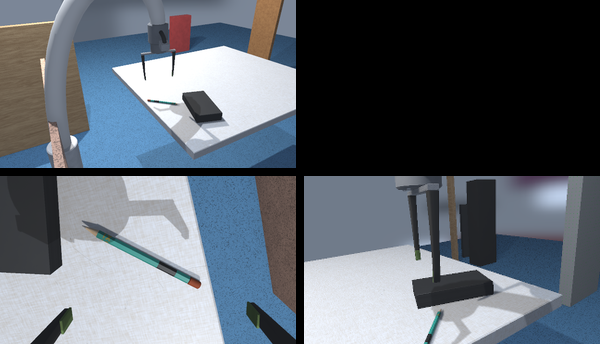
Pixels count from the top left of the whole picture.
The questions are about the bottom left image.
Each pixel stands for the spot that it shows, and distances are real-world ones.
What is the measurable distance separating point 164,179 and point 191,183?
2.615 ft

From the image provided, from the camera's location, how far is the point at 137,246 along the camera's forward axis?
261mm

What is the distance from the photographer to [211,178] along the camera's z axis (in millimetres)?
981

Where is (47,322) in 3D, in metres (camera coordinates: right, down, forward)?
(-0.116, 0.071, 0.290)

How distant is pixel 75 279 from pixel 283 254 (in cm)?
83.7

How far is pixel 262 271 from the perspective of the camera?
1.076 meters

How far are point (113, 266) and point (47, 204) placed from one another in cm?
8.8

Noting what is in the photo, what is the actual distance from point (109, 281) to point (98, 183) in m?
0.102

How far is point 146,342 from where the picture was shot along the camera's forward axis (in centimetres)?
29.2

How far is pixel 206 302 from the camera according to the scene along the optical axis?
27.5 centimetres

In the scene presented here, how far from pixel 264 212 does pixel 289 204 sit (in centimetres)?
21.0

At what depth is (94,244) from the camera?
0.262m

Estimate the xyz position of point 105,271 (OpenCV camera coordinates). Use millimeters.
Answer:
(-45, 13, 270)

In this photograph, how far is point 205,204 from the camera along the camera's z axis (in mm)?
1009

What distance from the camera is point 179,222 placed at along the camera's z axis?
252mm

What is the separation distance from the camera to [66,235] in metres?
0.261

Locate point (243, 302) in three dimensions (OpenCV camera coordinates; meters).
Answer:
(0.429, 0.190, 1.119)
